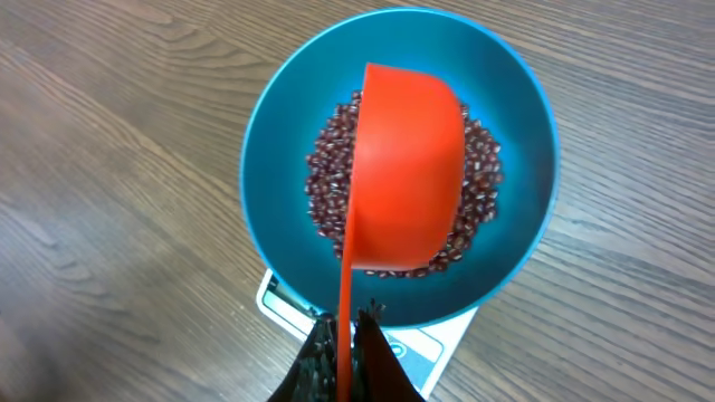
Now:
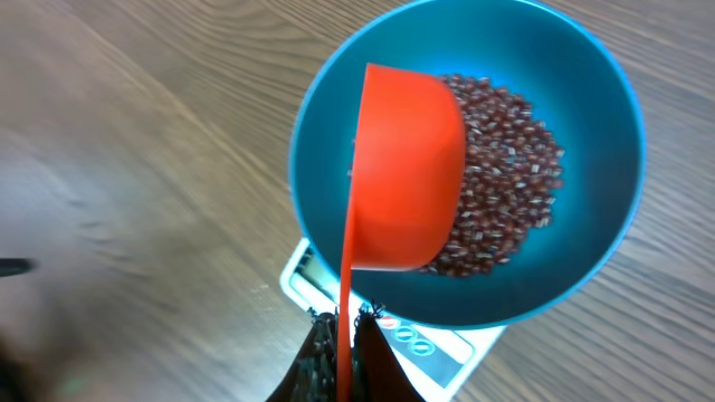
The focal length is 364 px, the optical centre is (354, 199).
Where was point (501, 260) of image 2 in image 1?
[455, 257]
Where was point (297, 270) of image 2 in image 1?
[269, 289]
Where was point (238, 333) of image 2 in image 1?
[220, 357]
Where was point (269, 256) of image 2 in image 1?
[243, 277]
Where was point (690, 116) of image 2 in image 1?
[619, 100]
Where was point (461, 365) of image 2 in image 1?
[434, 363]
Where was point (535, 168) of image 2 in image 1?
[477, 165]
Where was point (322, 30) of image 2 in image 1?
[273, 53]
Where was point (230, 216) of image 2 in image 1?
[202, 242]
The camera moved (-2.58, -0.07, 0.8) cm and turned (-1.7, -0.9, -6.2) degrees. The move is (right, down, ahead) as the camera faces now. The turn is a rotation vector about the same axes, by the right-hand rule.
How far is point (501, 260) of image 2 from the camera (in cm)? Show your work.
Same point in image 1: (455, 257)
Lens distortion: small
Corrected for the turn = (455, 257) rotated by (1.7, 0.9, 6.2) degrees = (454, 257)
Shift in x = 454 - 501 = -47 px
Pixels from centre = 454 - 354 = 100 px
Depth = (focal length * move right - pixels from centre * move ahead) / shift = (364 * (-2.58) - 100 * 0.8) / (-47) = (-939.12 - 80) / (-47) = -1019.12 / (-47) = 21.7 cm
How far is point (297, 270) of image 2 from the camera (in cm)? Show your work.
Same point in image 1: (269, 289)
Lens distortion: small
Corrected for the turn = (269, 289) rotated by (1.7, 0.9, 6.2) degrees = (267, 268)
Shift in x = 267 - 297 = -30 px
Pixels from centre = 267 - 354 = -87 px
Depth = (focal length * move right - pixels from centre * move ahead) / shift = (364 * (-2.58) - (-87) * 0.8) / (-30) = (-939.12 - (-69.6)) / (-30) = -869.52 / (-30) = 29.0 cm
